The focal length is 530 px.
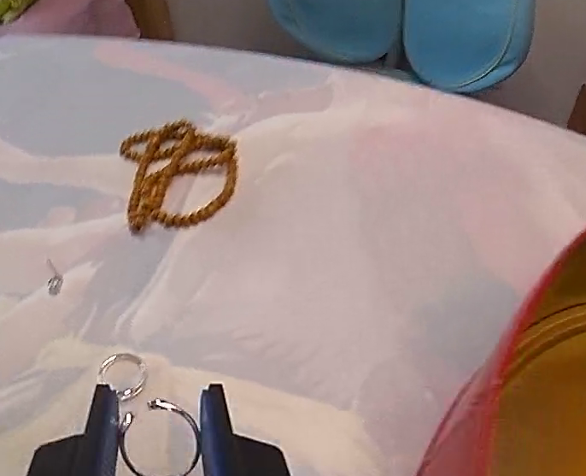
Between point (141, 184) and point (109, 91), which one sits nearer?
point (141, 184)

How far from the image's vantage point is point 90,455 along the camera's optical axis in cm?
8.5

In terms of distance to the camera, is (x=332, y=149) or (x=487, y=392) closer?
(x=487, y=392)

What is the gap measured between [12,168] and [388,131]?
0.787 ft

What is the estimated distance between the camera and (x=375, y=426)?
20.7 cm

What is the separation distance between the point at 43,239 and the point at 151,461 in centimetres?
14.1

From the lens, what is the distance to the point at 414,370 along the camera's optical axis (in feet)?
0.733

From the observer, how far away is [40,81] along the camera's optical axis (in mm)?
360

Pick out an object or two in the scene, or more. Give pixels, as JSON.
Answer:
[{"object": "silver open ring", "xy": [160, 443]}]

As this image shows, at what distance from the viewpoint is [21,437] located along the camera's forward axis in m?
0.192

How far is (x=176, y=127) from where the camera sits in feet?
1.008

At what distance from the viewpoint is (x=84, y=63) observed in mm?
372

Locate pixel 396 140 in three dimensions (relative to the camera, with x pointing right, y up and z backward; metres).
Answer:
(0.066, 0.059, -0.316)

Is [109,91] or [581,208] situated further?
[109,91]

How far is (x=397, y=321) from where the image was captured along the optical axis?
0.239 metres

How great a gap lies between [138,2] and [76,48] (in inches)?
33.43

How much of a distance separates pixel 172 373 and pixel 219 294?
0.148ft

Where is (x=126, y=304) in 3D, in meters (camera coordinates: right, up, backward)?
(-0.079, -0.032, -0.238)
